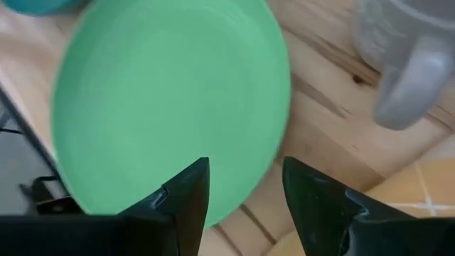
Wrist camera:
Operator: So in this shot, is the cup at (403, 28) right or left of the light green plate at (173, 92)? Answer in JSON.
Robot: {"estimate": "right"}
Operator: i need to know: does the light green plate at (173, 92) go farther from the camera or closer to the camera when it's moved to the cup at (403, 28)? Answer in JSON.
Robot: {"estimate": "closer"}
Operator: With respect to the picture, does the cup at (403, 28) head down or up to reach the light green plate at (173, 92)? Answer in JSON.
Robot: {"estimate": "down"}
